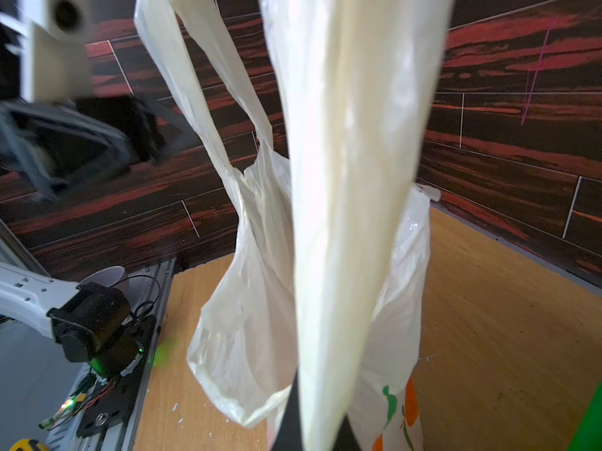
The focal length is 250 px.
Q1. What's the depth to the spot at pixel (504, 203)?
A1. About 50.5 centimetres from the camera.

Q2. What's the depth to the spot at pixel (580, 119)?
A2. About 34.6 centimetres from the camera.

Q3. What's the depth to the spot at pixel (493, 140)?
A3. About 48.3 centimetres from the camera.

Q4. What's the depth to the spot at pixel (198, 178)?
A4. About 67.6 centimetres from the camera.

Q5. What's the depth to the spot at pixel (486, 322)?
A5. About 37.7 centimetres from the camera.

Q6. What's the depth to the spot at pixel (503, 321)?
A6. About 37.2 centimetres from the camera.

